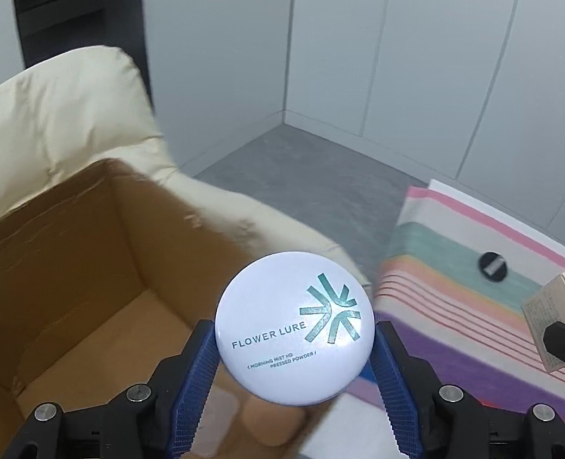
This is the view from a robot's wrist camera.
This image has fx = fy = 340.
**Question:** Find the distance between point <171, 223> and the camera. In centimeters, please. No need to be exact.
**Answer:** 27 cm

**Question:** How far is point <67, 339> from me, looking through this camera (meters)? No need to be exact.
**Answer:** 0.35 m

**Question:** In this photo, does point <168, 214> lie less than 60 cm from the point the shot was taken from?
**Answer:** yes

